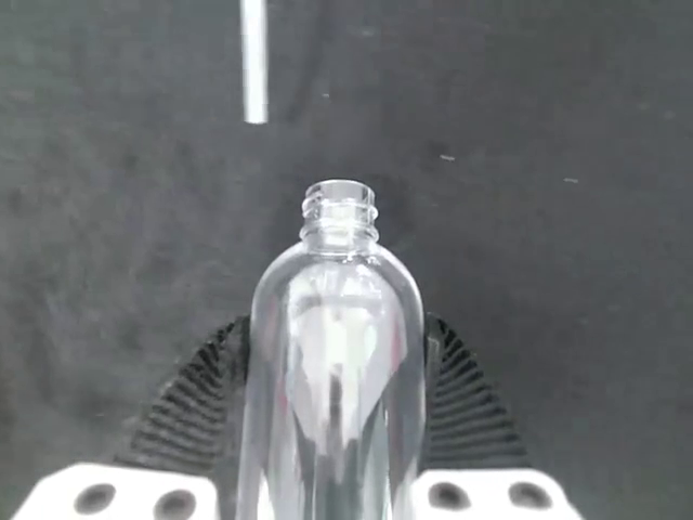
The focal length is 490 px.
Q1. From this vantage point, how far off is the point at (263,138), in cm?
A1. Around 14.4 cm

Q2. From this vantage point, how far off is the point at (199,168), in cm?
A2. Around 14.7 cm

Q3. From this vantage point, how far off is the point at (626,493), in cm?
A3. Around 16.6 cm

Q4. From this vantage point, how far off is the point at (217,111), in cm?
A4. Around 14.3 cm

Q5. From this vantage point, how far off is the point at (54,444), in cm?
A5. Around 16.8 cm

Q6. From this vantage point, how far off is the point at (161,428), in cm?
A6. Around 9.0 cm

